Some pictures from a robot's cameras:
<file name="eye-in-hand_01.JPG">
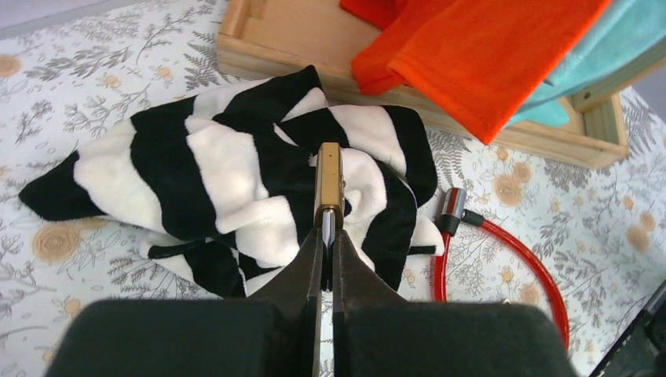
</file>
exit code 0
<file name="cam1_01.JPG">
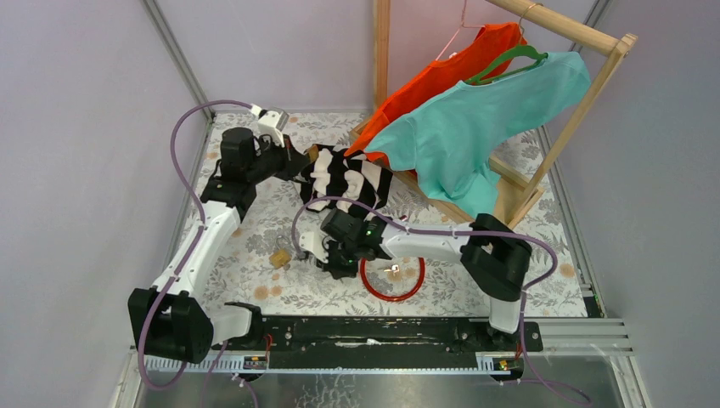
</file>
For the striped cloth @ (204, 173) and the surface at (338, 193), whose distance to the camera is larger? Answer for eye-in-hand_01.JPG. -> striped cloth @ (204, 173)
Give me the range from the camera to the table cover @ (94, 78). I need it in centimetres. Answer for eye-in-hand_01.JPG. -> 38.5
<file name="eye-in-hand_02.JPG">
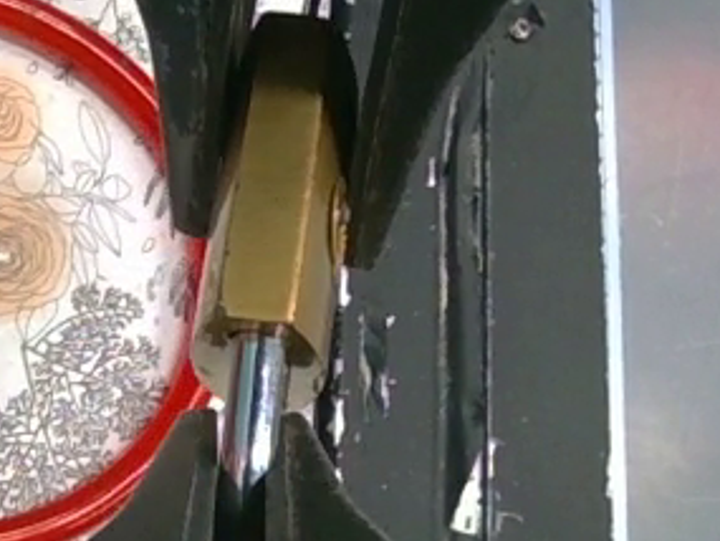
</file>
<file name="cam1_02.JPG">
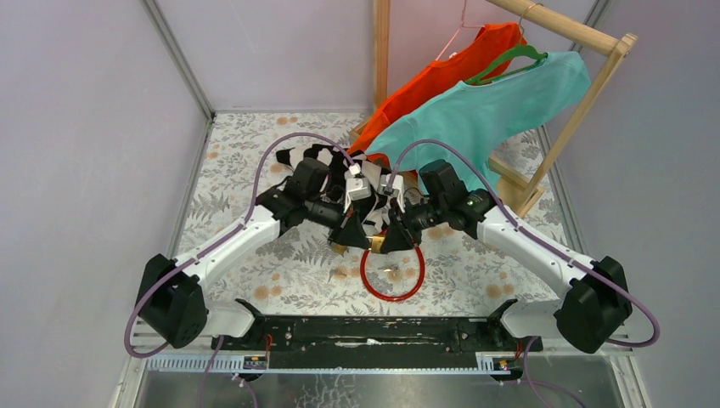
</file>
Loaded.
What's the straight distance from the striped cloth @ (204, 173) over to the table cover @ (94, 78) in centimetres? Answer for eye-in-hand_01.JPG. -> 22.4
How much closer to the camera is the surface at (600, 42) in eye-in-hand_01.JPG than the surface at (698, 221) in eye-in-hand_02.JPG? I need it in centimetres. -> 31.0
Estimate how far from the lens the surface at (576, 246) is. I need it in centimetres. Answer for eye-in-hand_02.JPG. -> 43.4
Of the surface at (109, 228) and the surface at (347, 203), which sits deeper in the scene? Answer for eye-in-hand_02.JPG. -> surface at (109, 228)
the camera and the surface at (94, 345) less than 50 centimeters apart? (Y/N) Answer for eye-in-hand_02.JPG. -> Y
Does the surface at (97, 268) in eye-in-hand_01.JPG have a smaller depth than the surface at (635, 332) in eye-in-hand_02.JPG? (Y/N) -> Y
